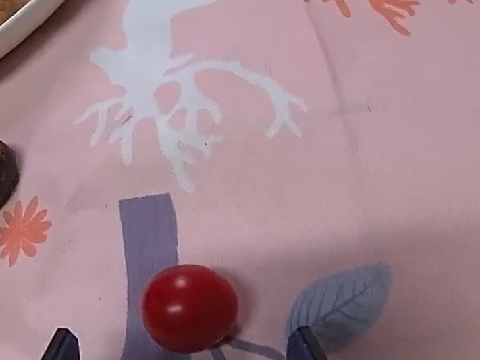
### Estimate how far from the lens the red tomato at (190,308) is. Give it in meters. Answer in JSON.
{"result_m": 0.134}

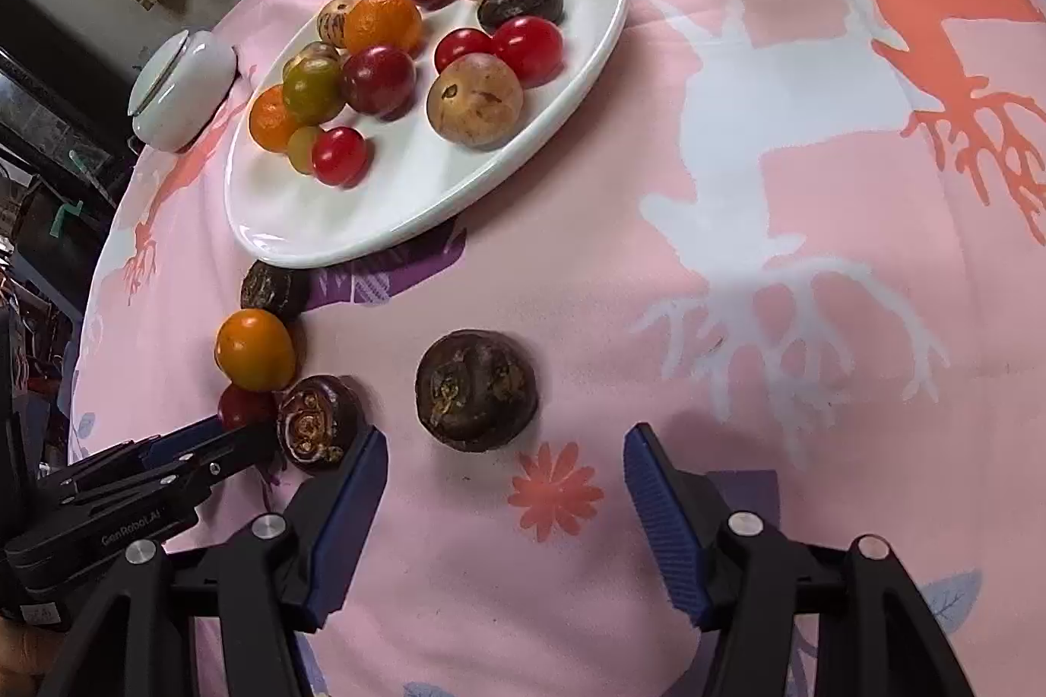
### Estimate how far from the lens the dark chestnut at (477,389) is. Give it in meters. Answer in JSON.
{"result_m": 0.150}

